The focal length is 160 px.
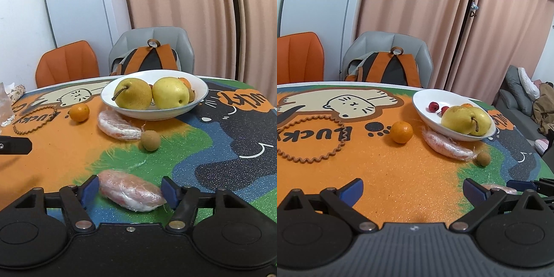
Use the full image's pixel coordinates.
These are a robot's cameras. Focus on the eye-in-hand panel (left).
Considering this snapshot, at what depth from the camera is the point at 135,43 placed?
0.79 meters

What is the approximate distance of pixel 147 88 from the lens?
24.0 centimetres

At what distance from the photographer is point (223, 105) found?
11.37 inches

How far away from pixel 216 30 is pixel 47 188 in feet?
5.33

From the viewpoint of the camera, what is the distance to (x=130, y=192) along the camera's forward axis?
127 mm

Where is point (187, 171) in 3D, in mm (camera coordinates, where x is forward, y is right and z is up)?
(183, 60, -39)

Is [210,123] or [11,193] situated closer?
[11,193]

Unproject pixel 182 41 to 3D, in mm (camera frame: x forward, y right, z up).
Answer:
(667, 228, 486)

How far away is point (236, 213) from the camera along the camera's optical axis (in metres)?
0.06

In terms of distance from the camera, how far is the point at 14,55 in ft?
2.29

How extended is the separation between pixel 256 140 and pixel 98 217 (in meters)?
0.25

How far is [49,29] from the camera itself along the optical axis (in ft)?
3.06

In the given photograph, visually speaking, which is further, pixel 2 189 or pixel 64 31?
pixel 64 31

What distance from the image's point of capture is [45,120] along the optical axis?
339 mm

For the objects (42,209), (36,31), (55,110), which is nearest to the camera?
(42,209)

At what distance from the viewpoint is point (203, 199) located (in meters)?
0.08

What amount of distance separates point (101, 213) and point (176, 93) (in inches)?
7.59

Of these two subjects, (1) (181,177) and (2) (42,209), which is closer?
(2) (42,209)

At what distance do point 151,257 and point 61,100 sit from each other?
0.48 meters

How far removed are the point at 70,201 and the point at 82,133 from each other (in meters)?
0.21

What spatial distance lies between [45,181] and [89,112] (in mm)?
159

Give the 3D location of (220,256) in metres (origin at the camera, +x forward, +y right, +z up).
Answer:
(0.036, 0.027, -0.038)

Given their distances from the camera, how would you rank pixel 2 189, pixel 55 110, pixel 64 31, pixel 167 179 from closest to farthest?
1. pixel 167 179
2. pixel 2 189
3. pixel 55 110
4. pixel 64 31
